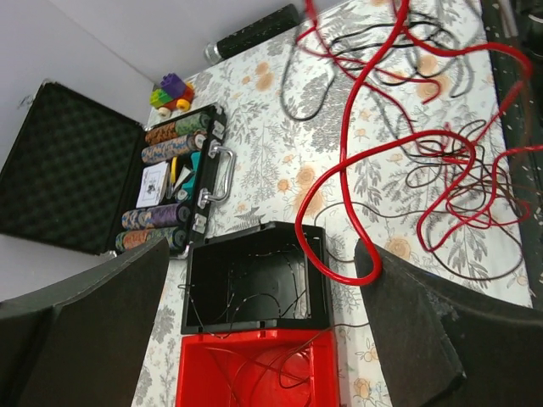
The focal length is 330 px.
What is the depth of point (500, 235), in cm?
32.8
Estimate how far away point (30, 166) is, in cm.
57.9
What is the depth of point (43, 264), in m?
0.614
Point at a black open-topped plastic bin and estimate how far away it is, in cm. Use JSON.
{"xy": [251, 277], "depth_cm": 47.2}
